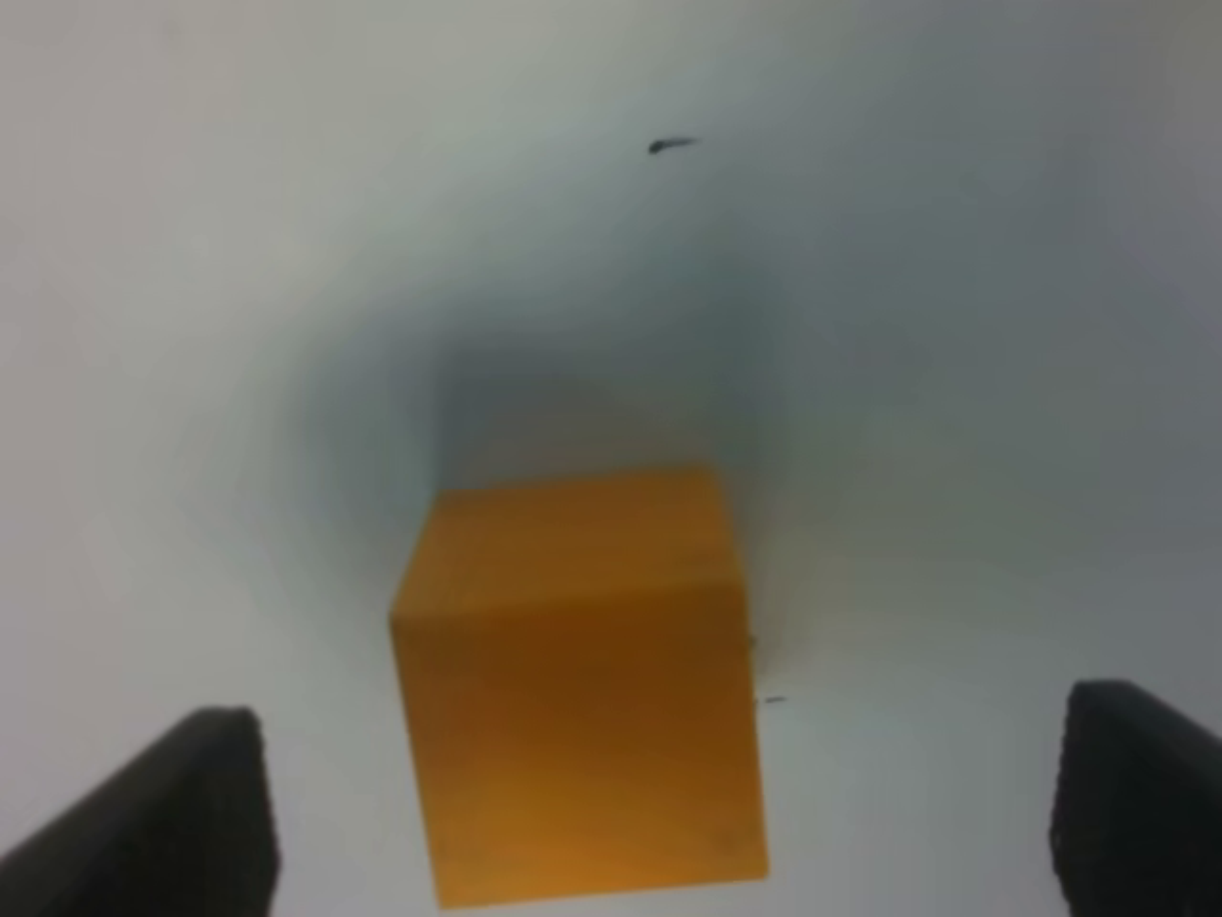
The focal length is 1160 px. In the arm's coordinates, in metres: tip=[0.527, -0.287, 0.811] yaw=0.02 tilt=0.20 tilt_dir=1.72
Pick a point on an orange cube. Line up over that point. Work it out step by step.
Orange cube: at (569, 612)
Spot straight below the gripper: (639, 749)
Error right in the picture ≈ -0.007 m
Error up in the picture ≈ 0.015 m
Picture right, in the arm's axes = (cos(yaw), sin(yaw)) = (cos(0.02), sin(0.02)) = (1.000, 0.020)
Picture up, in the arm's axes = (-sin(yaw), cos(yaw)) = (-0.020, 1.000)
Move = error right · picture right + error up · picture up = -0.007 · (1.000, 0.020) + 0.015 · (-0.020, 1.000) = (-0.007, 0.015) m
Target = tip + move = (0.527, -0.287) + (-0.007, 0.015) = (0.520, -0.272) m
Length of the move = √((-0.007)² + 0.015²) = 0.017 m
Lined up to begin with (within 0.02 m)? 0.017 < 0.02, so yes
